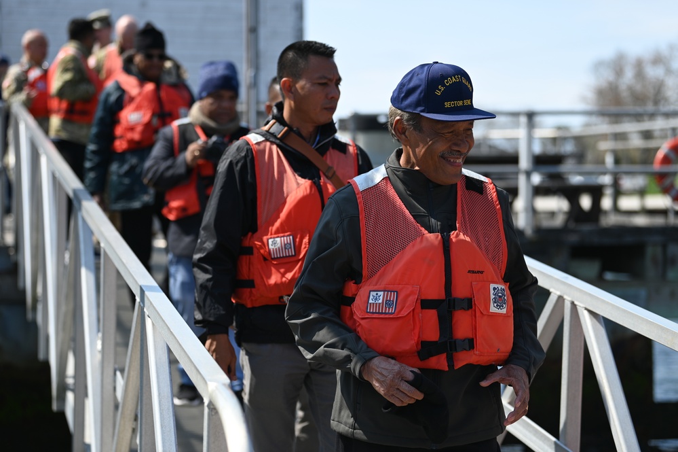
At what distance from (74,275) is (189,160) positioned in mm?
956

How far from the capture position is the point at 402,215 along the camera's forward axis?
2371mm

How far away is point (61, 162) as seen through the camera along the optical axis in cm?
486

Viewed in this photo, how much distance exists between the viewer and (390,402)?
90.1 inches

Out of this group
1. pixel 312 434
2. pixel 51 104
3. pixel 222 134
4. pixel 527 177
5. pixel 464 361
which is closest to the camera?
pixel 464 361

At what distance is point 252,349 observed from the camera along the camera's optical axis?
3.14 meters

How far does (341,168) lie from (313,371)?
77 cm

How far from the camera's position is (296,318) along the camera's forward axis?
7.93 feet

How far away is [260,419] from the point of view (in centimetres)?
316

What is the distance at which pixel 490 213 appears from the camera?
248 centimetres

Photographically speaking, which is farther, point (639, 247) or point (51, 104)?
point (639, 247)

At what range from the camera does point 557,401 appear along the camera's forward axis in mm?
9625

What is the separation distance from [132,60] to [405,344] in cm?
367

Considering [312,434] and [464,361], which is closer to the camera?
[464,361]

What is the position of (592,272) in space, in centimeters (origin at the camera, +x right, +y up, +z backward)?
(264, -48, -905)

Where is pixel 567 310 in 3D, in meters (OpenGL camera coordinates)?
(0.85, -0.31, -3.24)

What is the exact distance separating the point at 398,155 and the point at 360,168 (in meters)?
0.93

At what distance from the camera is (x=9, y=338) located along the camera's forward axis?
22.1ft

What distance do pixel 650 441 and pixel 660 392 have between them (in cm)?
421

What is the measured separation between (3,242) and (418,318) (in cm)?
537

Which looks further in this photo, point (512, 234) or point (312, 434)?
point (312, 434)

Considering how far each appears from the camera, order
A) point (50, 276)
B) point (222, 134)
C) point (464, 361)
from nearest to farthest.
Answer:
1. point (464, 361)
2. point (222, 134)
3. point (50, 276)

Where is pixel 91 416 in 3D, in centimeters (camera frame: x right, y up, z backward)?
(-115, -88, -402)
